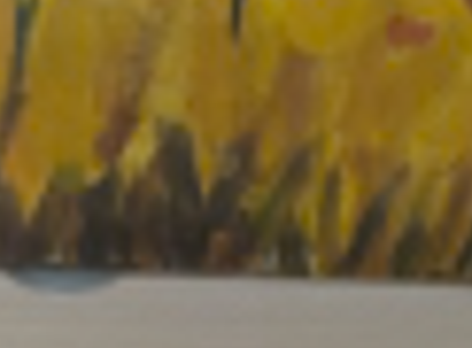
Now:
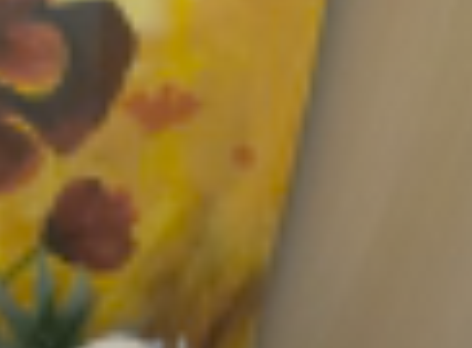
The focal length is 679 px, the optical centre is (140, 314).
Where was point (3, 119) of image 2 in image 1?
out of view
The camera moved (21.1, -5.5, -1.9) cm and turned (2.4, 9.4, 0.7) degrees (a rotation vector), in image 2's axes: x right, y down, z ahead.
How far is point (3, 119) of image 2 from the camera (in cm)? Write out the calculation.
In image 1: out of view, so can't triangulate
Depth ≈ 27.6 cm
